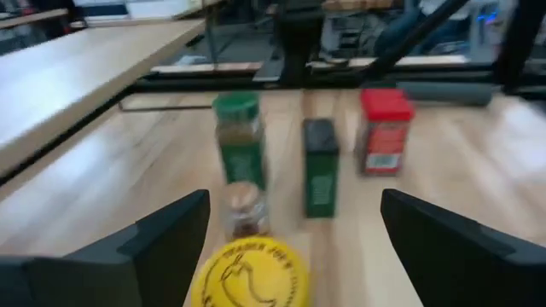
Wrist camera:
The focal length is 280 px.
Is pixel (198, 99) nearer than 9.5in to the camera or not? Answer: no
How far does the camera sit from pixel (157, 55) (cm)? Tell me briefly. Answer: The camera sees pixel (157, 55) at a depth of 28.4cm.
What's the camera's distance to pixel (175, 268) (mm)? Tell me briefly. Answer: From the viewpoint of this photo, pixel (175, 268) is 77mm away.
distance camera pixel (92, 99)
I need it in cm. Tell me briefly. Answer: The camera sees pixel (92, 99) at a depth of 19.6cm.
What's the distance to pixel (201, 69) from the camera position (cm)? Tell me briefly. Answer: The depth of pixel (201, 69) is 65.1cm.
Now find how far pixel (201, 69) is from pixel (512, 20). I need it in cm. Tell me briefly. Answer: The direct distance between pixel (512, 20) and pixel (201, 69) works out to 59.0cm.
